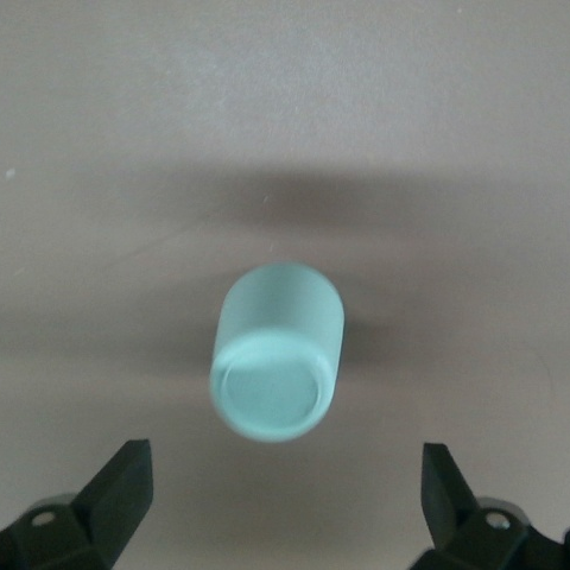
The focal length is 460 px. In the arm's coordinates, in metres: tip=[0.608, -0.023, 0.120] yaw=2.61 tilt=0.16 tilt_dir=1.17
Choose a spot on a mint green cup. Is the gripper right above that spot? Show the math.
Mint green cup: pixel (278, 352)
Where the gripper would land: (295, 392)
Gap right in the picture ≈ -0.007 m
Gap up in the picture ≈ 0.020 m
Picture right, in the arm's axes = (cos(yaw), sin(yaw)) = (cos(2.61), sin(2.61)) = (-0.862, 0.507)
Picture up, in the arm's axes = (-sin(yaw), cos(yaw)) = (-0.507, -0.862)
Move = gap right × picture right + gap up × picture up = -0.007 × (-0.862, 0.507) + 0.020 × (-0.507, -0.862) = (-0.004, -0.021) m
Target = tip + move = (0.608, -0.023) + (-0.004, -0.021) = (0.604, -0.044) m
Length of the move = √((-0.004)² + (-0.021)²) = 0.021 m
Lined up (within 0.02 m)? 0.021 ≥ 0.02, so no
